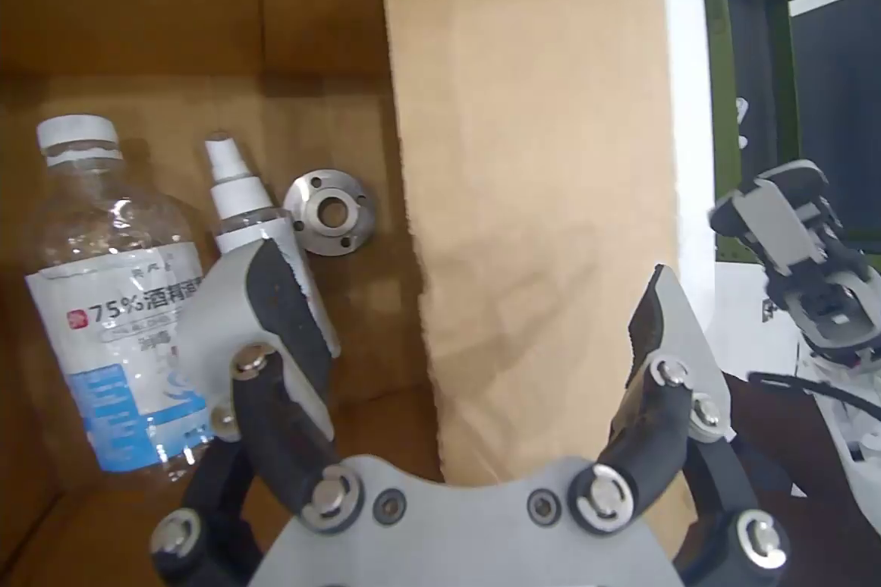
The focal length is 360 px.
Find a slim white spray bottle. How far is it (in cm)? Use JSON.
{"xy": [242, 188], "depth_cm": 19.1}
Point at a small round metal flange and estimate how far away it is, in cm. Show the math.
Position in the image: (328, 213)
Edges: (312, 171), (350, 253)
Size in the image = √((350 − 312)² + (253 − 171)²) = 90 px
Actual size ≈ 5.8 cm
Distance from the camera = focal length × actual size ÷ size in the image = 360 × 5.8 ÷ 90 = 23.2 cm
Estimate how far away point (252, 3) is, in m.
0.15
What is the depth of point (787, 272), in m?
0.19
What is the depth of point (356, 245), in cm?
24.6
